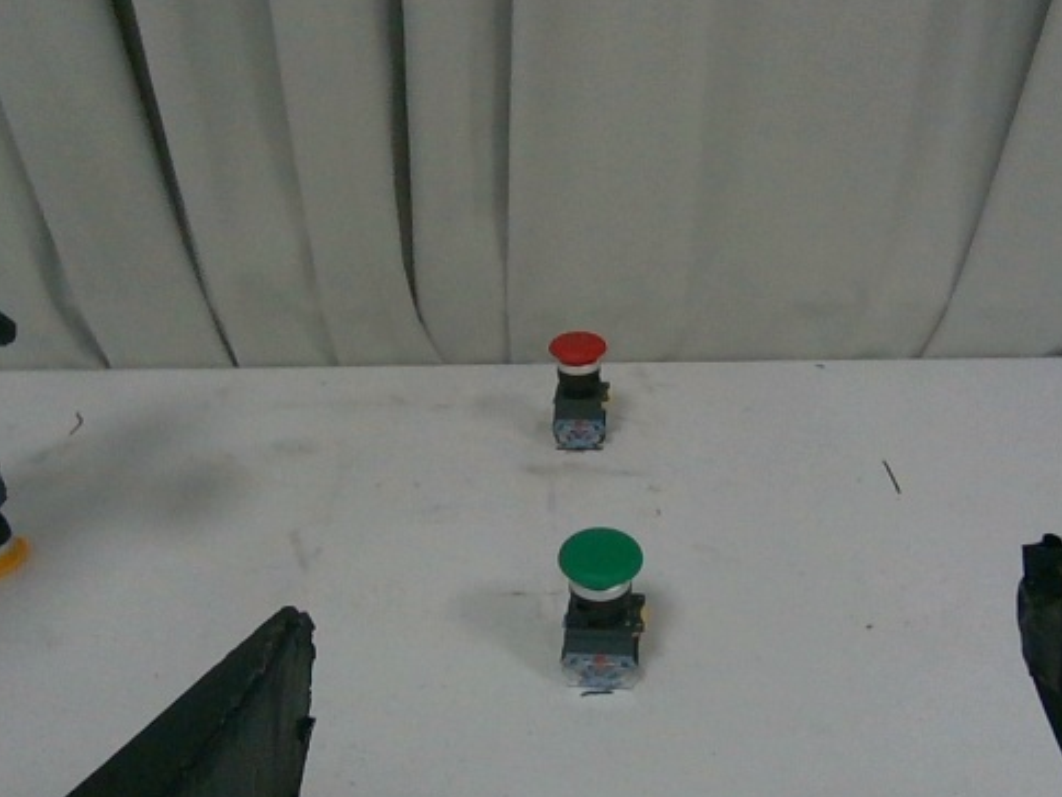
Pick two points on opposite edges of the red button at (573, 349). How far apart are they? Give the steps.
Real span ≈ 3.8 cm
Endpoints: (549, 349), (606, 349)
Apparent span = 606 − 549 = 57 px
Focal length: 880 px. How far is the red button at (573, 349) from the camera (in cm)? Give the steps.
Depth = focal length × real span ÷ apparent span = 880 × 3.8 ÷ 57 = 58.7 cm
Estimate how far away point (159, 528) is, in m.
0.547
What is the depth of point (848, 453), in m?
0.599
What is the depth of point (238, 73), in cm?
57.8
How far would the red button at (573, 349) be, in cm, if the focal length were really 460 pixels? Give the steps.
Depth = focal length × real span ÷ apparent span = 460 × 3.8 ÷ 57 = 30.7 cm
